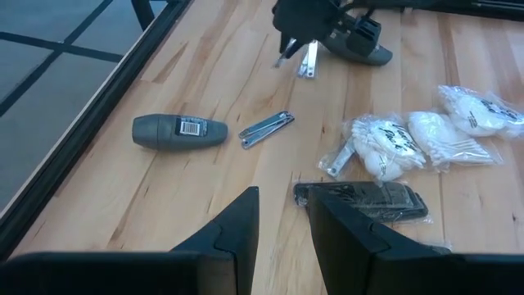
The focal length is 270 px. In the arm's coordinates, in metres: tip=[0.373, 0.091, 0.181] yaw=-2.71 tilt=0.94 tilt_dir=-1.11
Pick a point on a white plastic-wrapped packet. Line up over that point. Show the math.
White plastic-wrapped packet: at (483, 115)
Going straight down, the gripper lands at: (283, 274)
Gap right in the picture ≈ 0.252 m
Gap up in the picture ≈ 0.170 m
Picture right, in the arm's axes = (cos(yaw), sin(yaw)) = (cos(-2.71), sin(-2.71)) = (-0.908, -0.418)
Picture up, in the arm's axes = (-sin(yaw), cos(yaw)) = (0.418, -0.908)
Move = gap right * picture right + gap up * picture up = 0.252 * (-0.908, -0.418) + 0.170 * (0.418, -0.908) = (-0.158, -0.260) m
Target = tip + move = (0.373, 0.091) + (-0.158, -0.260) = (0.215, -0.169) m
Length of the move = sqrt((-0.158)^2 + (-0.260)^2) = 0.304 m
Lined up to begin with (within 0.02 m)? 0.304 >= 0.02, so no
